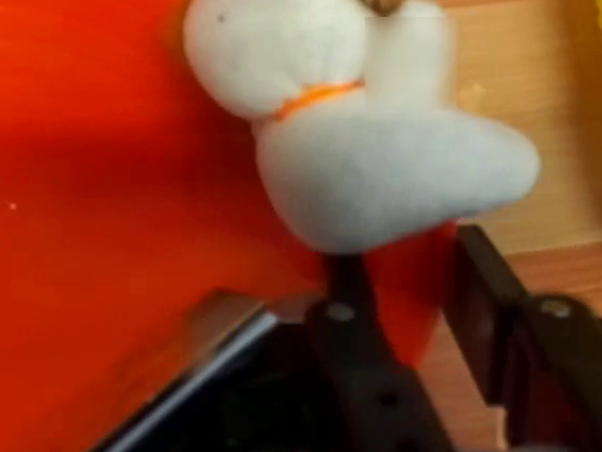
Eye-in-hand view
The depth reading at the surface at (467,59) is 6.9 in.
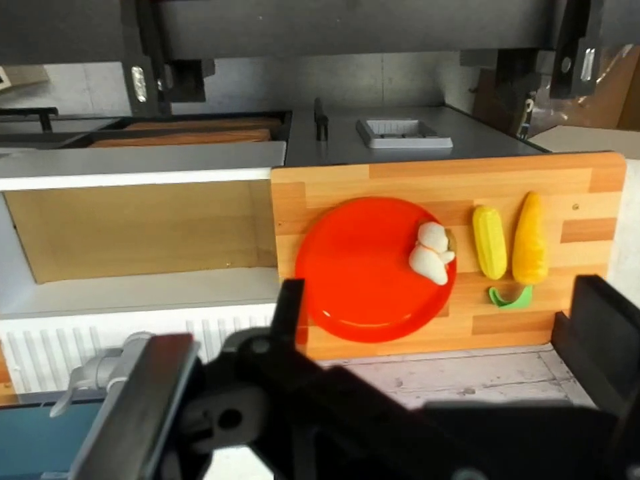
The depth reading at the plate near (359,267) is 22.2 in.
